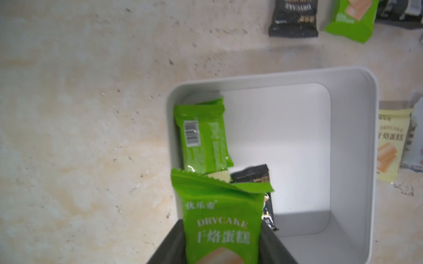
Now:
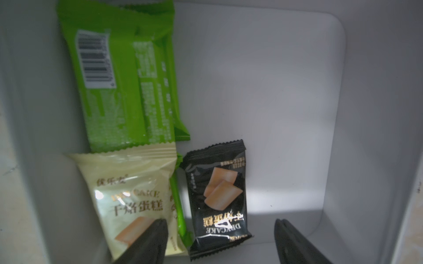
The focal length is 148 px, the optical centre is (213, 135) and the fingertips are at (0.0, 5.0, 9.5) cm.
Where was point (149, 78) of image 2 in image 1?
[216, 139]
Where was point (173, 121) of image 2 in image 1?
[226, 158]
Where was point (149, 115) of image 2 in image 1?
[215, 157]
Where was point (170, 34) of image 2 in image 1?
[222, 113]
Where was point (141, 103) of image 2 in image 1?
[212, 151]
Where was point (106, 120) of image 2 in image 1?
[195, 161]
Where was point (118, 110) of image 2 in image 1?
[200, 156]
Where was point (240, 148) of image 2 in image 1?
[265, 169]
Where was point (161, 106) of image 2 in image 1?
[221, 152]
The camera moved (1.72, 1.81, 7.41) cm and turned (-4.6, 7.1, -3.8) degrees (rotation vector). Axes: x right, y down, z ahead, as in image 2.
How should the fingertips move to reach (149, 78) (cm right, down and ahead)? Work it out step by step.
Same point in image 1: (216, 139)
Lens distortion: small
Without the rotation = (216, 139) rotated by (4.6, -7.1, 3.8) degrees = (198, 127)
Disparity in x = 198 - 149 = 49 px
Pixels from centre = 198 - 213 = -15 px
Depth = (focal length * move right - pixels from centre * move ahead) / disparity = (148 * 1.72 - (-15) * 7.41) / 49 = (254.56 - (-111.15)) / 49 = 365.71 / 49 = 7.5 cm
Right of the camera ~ -3.2 cm
Down from the camera ~ -2.7 cm
From the fingertips = (right, down, depth) - fingertips = (-3.2, -2.7, 7.5) - (0.0, 5.0, 9.5) = (-3.2, -7.7, -2.0) cm
Between the fingers? no
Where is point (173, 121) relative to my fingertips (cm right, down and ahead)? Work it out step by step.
Same point in image 1: (226, 158)
Lens distortion: small
Without the rotation = (226, 158) rotated by (4.6, -7.1, 3.8) degrees = (206, 146)
Disparity in x = 206 - 173 = 33 px
Pixels from centre = 206 - 213 = -7 px
Depth = (focal length * move right - pixels from centre * move ahead) / disparity = (148 * 1.72 - (-7) * 7.41) / 33 = (254.56 - (-51.87)) / 33 = 306.43 / 33 = 9.3 cm
Right of the camera = (x - centre x) * depth / focal length = (173 - 213) * 9.3 / 148 = -2.5 cm
Down from the camera = (y - centre y) * depth / focal length = (121 - 135) * 9.3 / 148 = -0.9 cm
From the fingertips = (right, down, depth) - fingertips = (-2.5, -0.9, 9.3) - (0.0, 5.0, 9.5) = (-2.5, -5.9, -0.2) cm
Between the fingers? no
